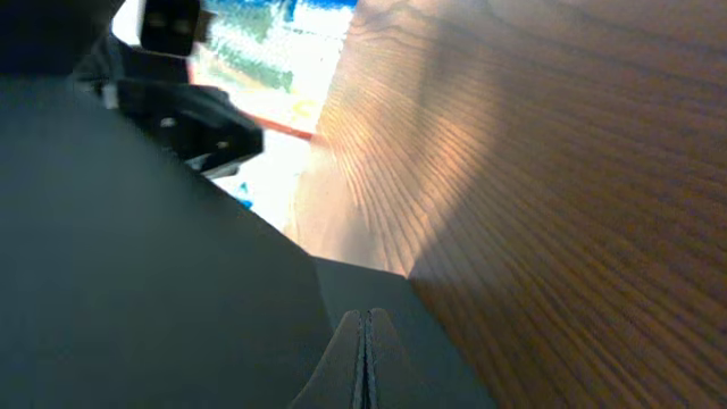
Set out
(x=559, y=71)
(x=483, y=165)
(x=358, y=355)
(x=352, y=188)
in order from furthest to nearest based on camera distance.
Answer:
(x=352, y=188) > (x=483, y=165) > (x=559, y=71) > (x=358, y=355)

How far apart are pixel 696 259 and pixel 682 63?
0.08m

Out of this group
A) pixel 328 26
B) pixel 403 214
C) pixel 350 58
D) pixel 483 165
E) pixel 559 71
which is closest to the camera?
pixel 559 71

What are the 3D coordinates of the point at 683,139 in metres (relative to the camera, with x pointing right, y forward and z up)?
(0.118, 0.134, 0.023)

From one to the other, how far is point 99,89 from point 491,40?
26.1 centimetres

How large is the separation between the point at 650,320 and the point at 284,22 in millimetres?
823

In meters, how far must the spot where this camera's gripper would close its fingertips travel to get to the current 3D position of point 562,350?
0.11

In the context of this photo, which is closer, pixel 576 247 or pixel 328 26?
pixel 576 247

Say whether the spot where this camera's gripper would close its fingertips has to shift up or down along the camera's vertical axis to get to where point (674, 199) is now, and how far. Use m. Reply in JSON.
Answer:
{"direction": "up", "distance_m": 0.036}

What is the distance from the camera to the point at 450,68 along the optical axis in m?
0.31

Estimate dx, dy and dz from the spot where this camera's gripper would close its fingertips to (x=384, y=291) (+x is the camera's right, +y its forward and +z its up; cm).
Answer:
(1.7, 16.0, -2.6)

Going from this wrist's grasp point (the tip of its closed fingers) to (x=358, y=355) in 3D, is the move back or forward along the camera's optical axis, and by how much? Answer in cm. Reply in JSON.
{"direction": "back", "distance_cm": 2.0}

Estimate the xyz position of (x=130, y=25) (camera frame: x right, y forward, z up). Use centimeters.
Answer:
(-14.3, 22.6, 11.0)

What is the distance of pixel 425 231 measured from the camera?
11.31 inches

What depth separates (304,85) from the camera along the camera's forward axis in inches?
33.28

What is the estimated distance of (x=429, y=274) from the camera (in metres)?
0.27

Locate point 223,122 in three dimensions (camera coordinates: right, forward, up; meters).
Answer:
(-0.082, 0.219, 0.048)

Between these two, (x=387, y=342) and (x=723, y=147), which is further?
(x=723, y=147)

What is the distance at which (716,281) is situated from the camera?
4.55 inches

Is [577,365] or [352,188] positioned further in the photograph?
[352,188]

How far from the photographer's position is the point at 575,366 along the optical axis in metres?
0.15

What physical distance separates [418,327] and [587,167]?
0.13 metres

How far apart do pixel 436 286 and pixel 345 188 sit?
27.7 cm

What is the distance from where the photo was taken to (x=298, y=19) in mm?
784

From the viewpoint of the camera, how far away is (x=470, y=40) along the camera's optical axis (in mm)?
291

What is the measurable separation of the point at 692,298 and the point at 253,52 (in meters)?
0.84

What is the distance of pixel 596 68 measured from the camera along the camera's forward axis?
175 millimetres
